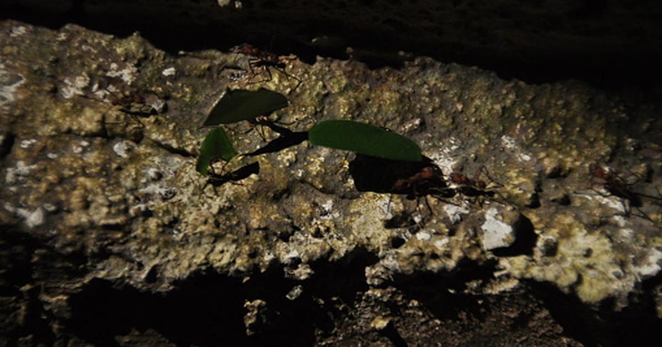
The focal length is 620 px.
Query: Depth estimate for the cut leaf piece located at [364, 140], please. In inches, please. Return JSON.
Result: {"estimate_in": 3.9}
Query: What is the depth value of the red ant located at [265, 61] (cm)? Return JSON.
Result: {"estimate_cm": 11.5}
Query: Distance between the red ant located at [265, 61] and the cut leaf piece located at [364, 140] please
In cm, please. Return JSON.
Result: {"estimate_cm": 2.8}
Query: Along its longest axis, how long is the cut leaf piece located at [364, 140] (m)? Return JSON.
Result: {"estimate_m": 0.018}
